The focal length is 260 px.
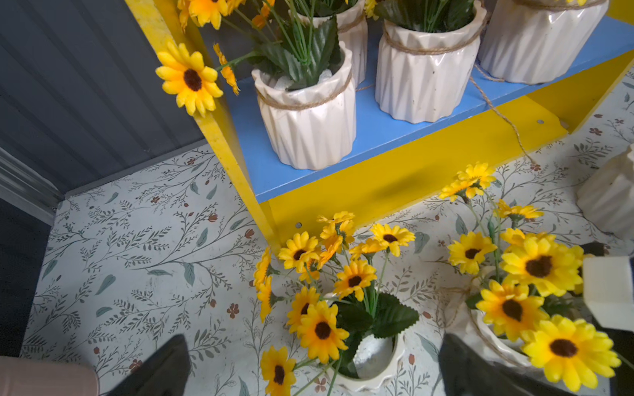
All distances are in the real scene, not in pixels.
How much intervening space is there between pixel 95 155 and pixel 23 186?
0.394 ft

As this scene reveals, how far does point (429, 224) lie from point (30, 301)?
635mm

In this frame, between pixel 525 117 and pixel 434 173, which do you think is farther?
pixel 525 117

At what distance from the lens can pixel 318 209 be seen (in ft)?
1.27

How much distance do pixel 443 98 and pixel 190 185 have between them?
41.4 centimetres

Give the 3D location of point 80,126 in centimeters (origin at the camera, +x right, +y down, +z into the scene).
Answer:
(-42.2, -11.9, 45.1)

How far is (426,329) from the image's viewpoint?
0.29 meters

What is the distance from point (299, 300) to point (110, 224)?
404mm

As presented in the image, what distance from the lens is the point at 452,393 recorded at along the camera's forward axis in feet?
0.28

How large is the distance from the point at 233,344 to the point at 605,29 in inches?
22.69

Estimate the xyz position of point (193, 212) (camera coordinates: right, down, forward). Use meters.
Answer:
(-0.205, 0.023, 0.424)

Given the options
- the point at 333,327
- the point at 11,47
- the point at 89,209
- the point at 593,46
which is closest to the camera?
the point at 333,327

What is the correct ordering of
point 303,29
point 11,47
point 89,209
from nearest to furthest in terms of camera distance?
point 303,29, point 11,47, point 89,209

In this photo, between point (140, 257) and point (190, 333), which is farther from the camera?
point (140, 257)

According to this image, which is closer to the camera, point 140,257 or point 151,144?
point 140,257

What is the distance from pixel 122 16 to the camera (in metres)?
0.38

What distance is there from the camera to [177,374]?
0.284 ft

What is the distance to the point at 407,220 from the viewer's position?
1.213 feet

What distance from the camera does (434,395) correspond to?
258 mm

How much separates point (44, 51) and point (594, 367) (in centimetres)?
66.0

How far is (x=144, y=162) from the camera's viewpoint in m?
0.51

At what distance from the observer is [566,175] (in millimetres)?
379

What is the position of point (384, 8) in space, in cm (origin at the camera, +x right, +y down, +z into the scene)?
(5.8, -15.2, 22.3)
